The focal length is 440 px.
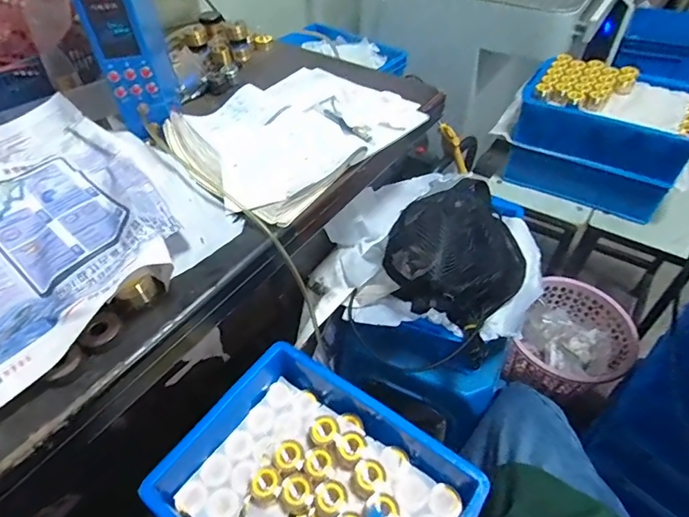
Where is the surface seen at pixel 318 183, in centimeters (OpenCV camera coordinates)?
(-3.4, -9.8, 58.0)

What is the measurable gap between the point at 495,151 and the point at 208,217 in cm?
137.8

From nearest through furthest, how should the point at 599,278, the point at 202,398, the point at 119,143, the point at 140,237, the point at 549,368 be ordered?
1. the point at 140,237
2. the point at 119,143
3. the point at 202,398
4. the point at 549,368
5. the point at 599,278

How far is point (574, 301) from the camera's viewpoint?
3.705 feet

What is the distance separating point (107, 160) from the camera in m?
0.576

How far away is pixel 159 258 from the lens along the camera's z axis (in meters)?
0.433

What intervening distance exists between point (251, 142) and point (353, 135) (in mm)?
150

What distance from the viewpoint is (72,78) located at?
0.725 meters

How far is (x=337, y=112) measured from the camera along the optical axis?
0.684 meters

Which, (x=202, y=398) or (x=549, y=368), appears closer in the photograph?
(x=202, y=398)

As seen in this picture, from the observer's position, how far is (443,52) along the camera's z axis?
1299 millimetres

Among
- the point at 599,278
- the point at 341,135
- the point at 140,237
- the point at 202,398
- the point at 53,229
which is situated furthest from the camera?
the point at 599,278

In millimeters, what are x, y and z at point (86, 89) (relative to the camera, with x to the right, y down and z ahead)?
(-426, -279, 730)

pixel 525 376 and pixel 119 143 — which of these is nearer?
pixel 119 143

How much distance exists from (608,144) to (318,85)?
0.646 m

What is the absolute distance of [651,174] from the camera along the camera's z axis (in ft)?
3.139

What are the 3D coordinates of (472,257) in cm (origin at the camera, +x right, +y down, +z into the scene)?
(20.1, -0.2, 69.3)

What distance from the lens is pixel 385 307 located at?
703 mm

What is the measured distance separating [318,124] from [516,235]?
402 millimetres

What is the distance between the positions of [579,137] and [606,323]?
456 mm

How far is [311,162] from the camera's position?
0.603 metres

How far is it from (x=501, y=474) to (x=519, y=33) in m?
1.099

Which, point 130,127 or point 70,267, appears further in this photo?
point 130,127
